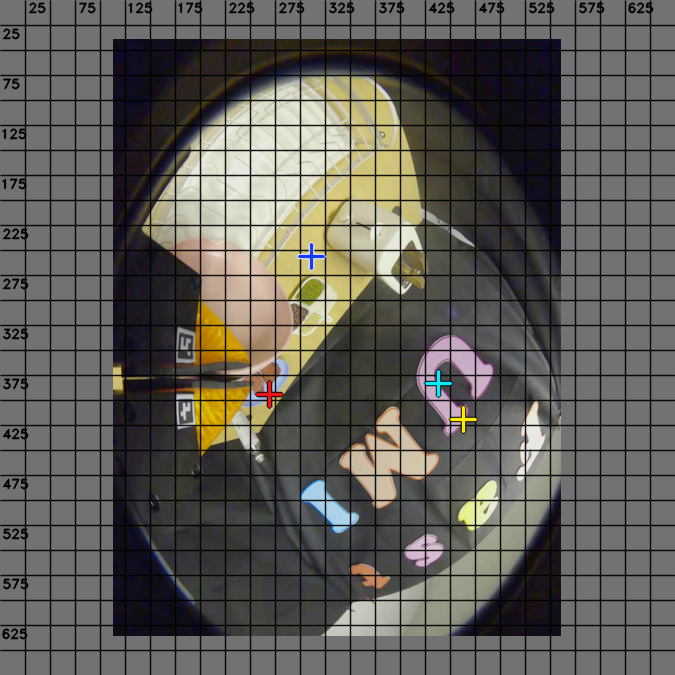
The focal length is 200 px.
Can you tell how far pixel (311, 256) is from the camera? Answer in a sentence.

Pixel (311, 256) is at a depth of 18.0 in.

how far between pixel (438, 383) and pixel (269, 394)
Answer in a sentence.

distance from pixel (438, 383) to pixel (269, 394) is roughly 26.6 in

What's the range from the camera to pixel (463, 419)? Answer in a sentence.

The image puts pixel (463, 419) at a depth of 21.9 in.

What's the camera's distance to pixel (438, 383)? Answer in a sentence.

Pixel (438, 383) lies at roughly 24.8 in from the camera.

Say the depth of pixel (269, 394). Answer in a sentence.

The range from the camera to pixel (269, 394) is 24.3 in.

